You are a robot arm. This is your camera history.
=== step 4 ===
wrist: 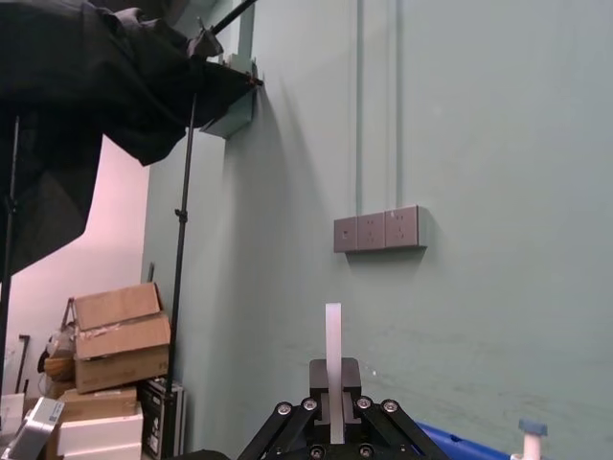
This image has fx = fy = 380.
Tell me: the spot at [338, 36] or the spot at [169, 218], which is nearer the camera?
spot at [338, 36]
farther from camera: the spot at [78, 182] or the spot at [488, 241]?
spot at [78, 182]
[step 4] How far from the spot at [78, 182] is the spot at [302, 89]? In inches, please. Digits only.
31.7
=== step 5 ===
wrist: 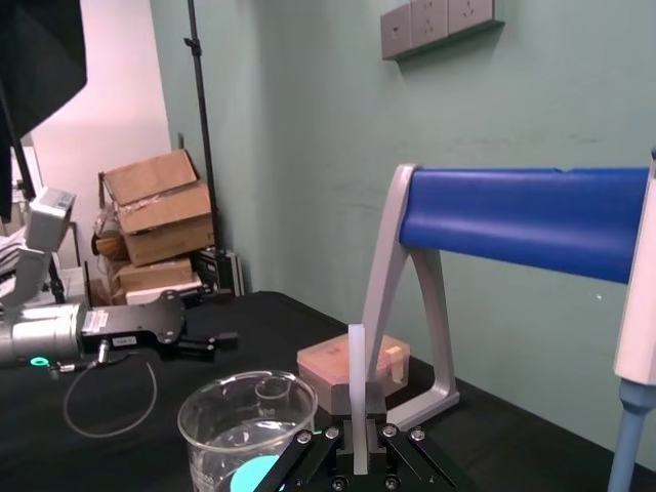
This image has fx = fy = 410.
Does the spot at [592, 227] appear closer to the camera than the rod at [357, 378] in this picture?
no
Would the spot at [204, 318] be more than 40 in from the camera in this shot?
no
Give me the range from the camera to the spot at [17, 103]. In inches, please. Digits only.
40.6
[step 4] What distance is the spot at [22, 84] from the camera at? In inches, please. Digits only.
39.1
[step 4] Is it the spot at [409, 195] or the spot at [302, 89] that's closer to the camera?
spot at [409, 195]
